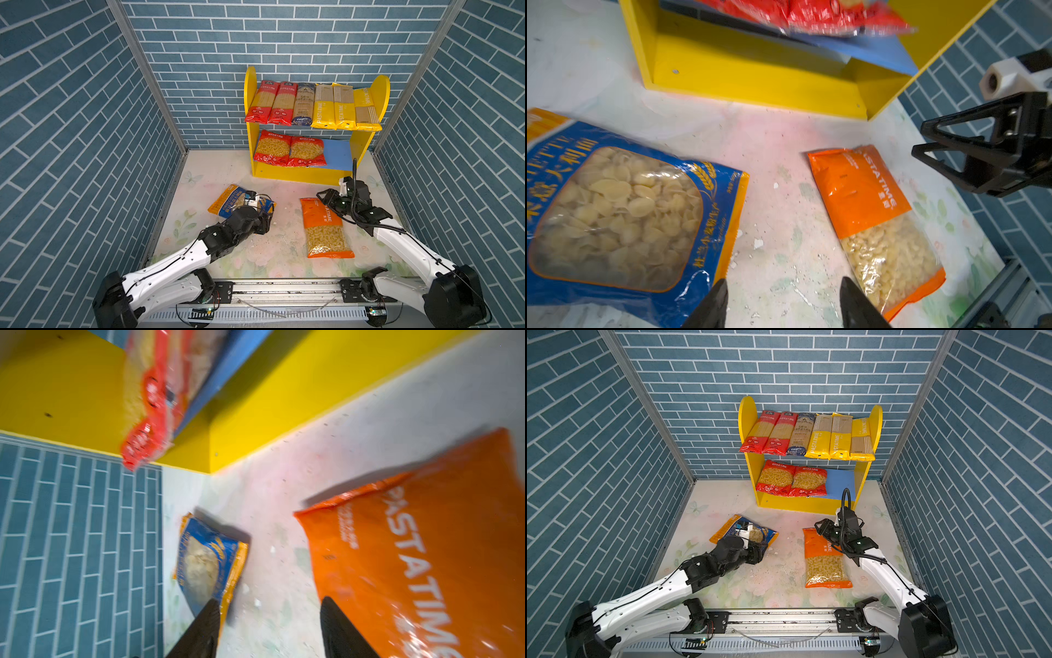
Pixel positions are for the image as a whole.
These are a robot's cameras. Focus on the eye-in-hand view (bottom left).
Q: How far to go forward till I'm level with the orange PASTATIME bag at (440, 557) (centimetres)? Digits only.
A: 3.5
Q: Relative to the gripper, is the orange PASTATIME bag at (440, 557) on the left? Yes or no?
A: no
